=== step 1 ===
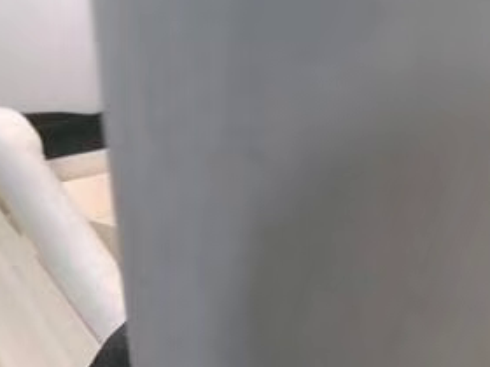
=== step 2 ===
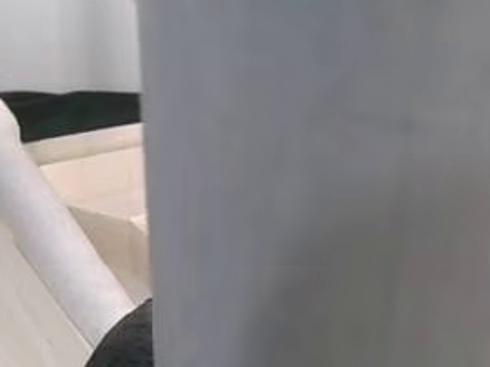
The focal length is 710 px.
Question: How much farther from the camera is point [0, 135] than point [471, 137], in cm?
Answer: 38.6 centimetres

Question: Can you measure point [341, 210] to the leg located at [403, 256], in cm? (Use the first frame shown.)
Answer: 0.6 centimetres

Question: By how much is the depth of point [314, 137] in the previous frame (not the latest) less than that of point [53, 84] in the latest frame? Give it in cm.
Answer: 75.0 centimetres

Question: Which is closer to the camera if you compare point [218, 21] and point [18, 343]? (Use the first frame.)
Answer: point [218, 21]

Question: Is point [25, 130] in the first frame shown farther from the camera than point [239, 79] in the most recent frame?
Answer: yes

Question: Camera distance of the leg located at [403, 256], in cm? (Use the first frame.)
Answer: 5.1 centimetres

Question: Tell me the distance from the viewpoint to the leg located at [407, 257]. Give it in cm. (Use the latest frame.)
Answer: 5.2 centimetres

